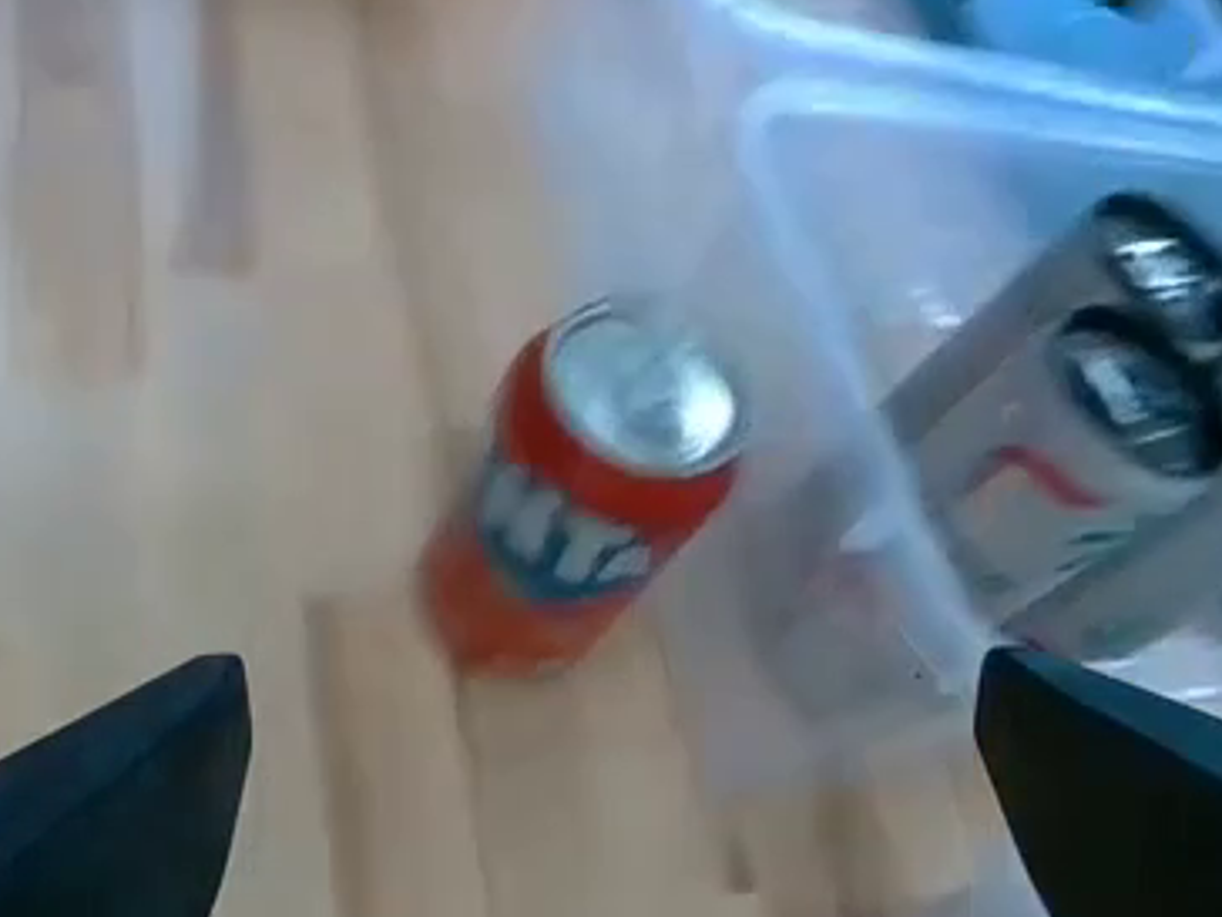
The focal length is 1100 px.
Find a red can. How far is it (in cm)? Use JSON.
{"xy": [605, 475], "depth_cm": 25.7}
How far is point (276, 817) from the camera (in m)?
0.31
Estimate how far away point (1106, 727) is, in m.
0.09
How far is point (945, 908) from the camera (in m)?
0.36
